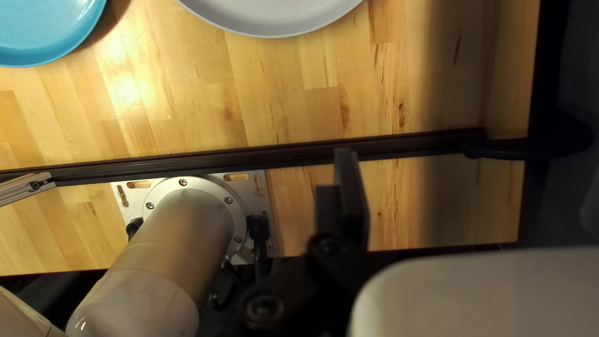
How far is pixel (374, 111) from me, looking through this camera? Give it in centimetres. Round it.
Roughly 43 cm.
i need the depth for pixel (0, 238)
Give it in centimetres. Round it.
Somewhere near 56 cm.
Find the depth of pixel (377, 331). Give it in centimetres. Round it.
Close to 7 cm.
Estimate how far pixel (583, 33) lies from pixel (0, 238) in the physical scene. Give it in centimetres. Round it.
75 cm
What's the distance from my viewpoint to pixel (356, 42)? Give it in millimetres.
It's about 405 mm away.
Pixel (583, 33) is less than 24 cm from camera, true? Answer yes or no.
No
